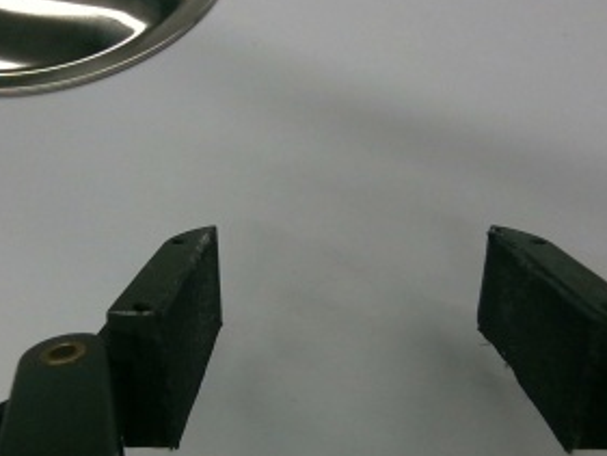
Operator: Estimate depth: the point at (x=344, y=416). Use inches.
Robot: About 4 in.
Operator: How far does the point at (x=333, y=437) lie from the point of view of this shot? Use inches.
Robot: About 4 in.
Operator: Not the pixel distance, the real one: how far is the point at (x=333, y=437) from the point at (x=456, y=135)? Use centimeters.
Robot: About 10 cm.
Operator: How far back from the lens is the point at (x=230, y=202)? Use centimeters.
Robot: About 14 cm.
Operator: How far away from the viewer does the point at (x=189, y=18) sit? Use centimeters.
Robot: About 17 cm.
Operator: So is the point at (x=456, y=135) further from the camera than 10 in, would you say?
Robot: No.
